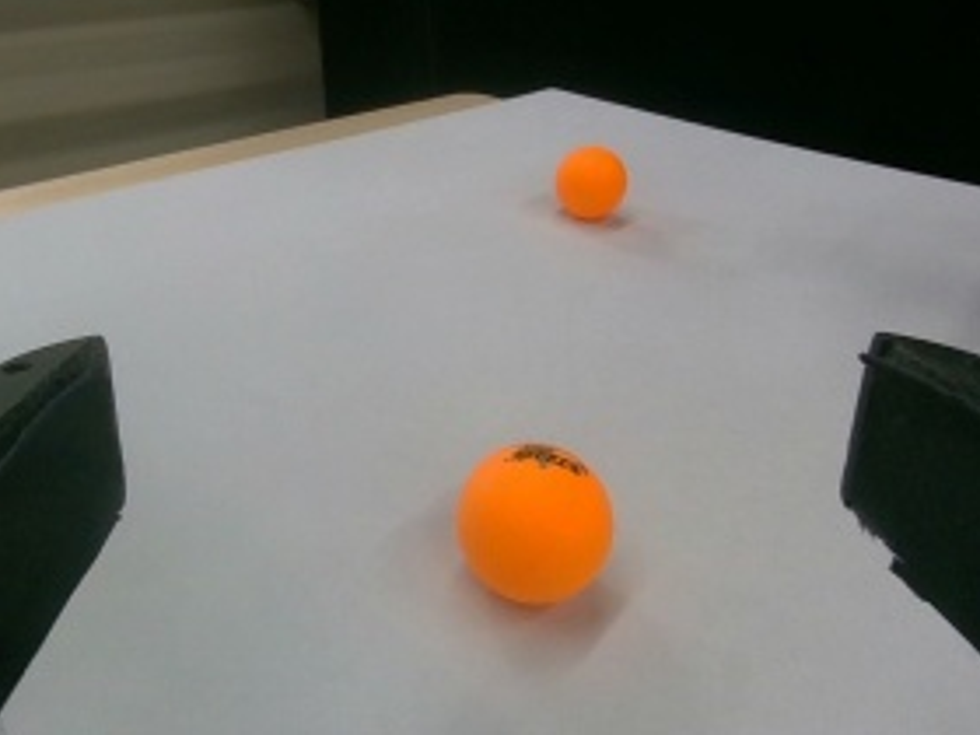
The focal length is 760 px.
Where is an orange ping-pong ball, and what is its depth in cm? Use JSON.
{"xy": [533, 519], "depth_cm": 18.1}
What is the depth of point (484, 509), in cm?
18.7
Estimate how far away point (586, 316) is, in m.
0.337
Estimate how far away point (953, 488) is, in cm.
7.3
